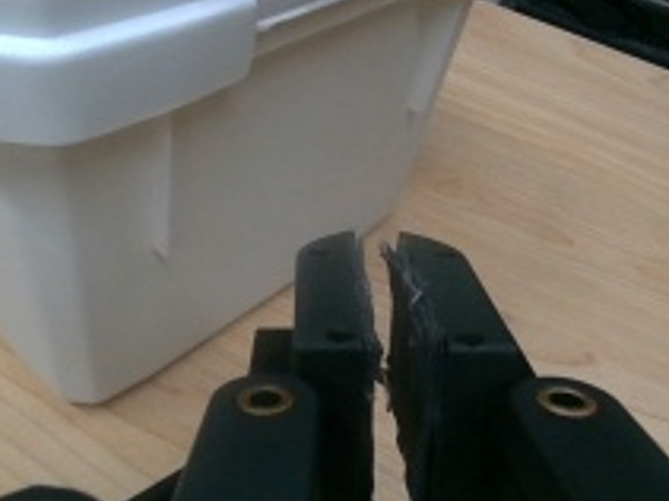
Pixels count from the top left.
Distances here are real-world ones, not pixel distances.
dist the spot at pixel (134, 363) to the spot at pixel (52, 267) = 54 millimeters
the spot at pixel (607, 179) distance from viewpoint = 340 millimeters
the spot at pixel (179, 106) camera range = 142 millimeters
